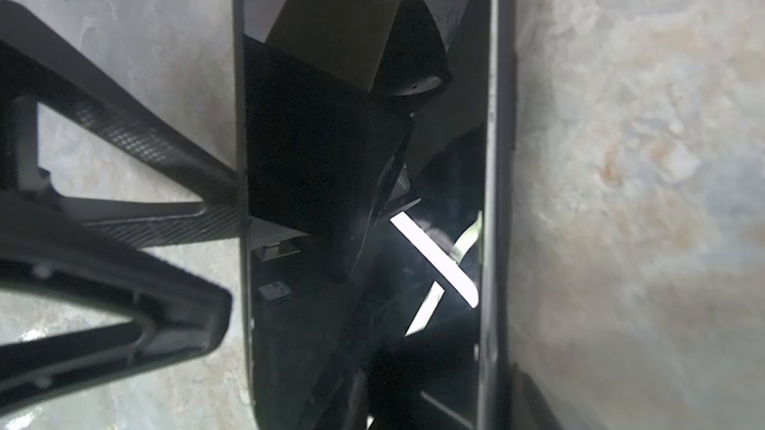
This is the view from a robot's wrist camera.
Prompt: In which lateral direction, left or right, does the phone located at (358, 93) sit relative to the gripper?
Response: Left.

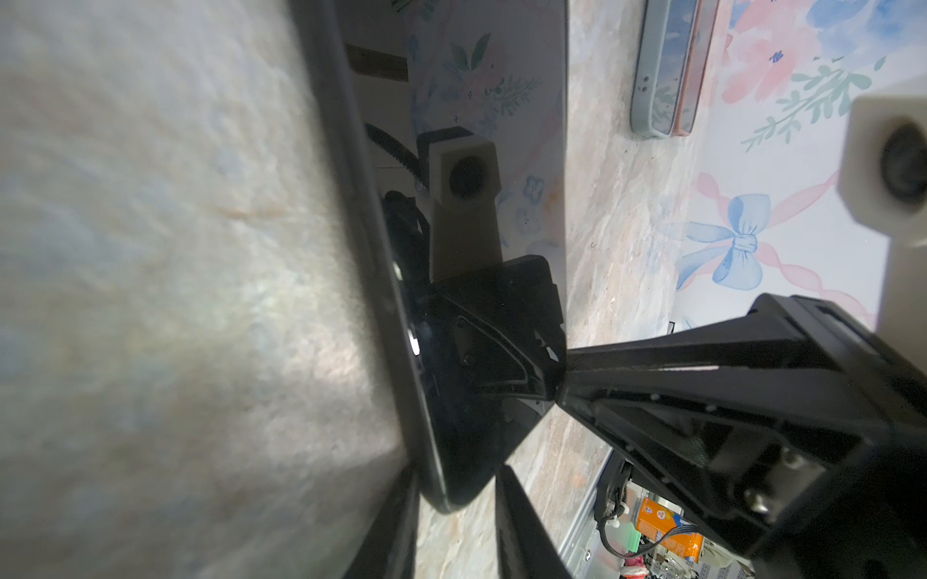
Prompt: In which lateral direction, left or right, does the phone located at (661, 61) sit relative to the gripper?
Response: Right.

